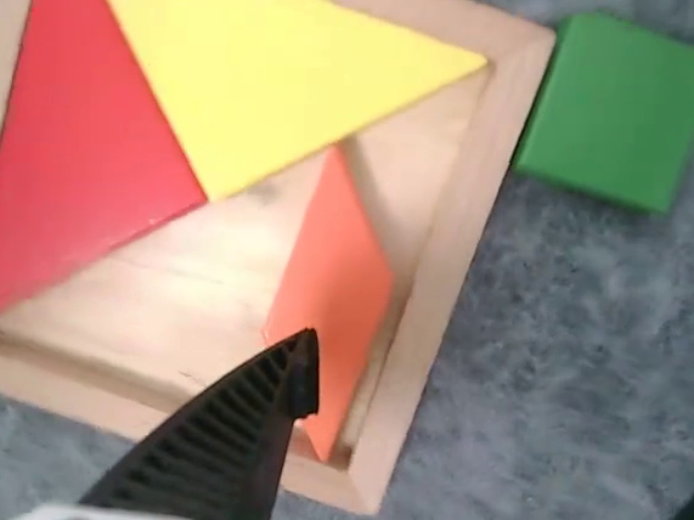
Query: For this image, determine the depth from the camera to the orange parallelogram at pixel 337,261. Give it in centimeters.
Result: 13.8 centimeters
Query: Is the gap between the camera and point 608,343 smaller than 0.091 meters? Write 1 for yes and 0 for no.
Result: 0
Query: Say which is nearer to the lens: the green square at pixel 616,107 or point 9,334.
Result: the green square at pixel 616,107
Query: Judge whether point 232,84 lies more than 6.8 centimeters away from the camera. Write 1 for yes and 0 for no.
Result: 1
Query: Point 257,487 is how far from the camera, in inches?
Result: 3.6 inches
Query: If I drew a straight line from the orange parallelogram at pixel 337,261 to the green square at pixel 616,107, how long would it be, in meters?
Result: 0.072 meters
